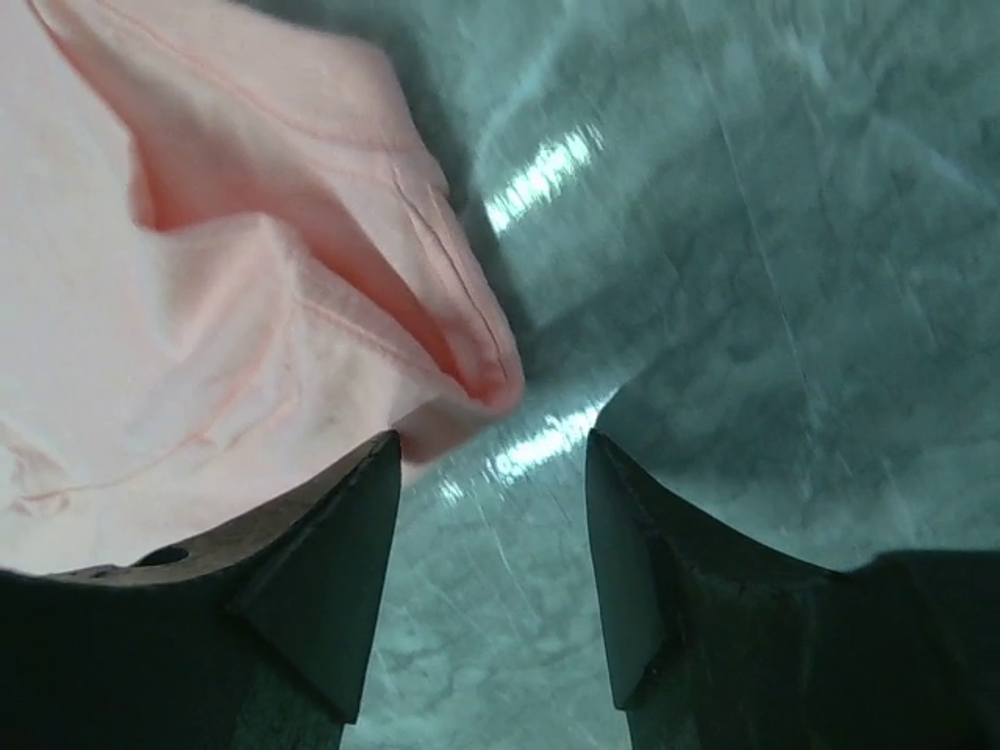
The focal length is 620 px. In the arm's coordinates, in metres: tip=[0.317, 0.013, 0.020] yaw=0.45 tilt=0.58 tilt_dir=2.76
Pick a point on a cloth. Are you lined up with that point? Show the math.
Cloth: pixel (244, 289)
Going straight down, the gripper lands at: (509, 426)
Offset right in the image ≈ -0.065 m
Offset up in the image ≈ 0.034 m
Image right, in the arm's axes = (cos(yaw), sin(yaw)) = (cos(0.45), sin(0.45)) = (0.900, 0.435)
Image up, in the arm's axes = (-sin(yaw), cos(yaw)) = (-0.435, 0.900)
Move = offset right × image right + offset up × image up = -0.065 × (0.900, 0.435) + 0.034 × (-0.435, 0.900) = (-0.073, 0.002) m
Target = tip + move = (0.317, 0.013) + (-0.073, 0.002) = (0.244, 0.015) m
Distance to move = √((-0.073)² + 0.002²) = 0.073 m
Lined up (within 0.02 m)? 0.073 ≥ 0.02, so no
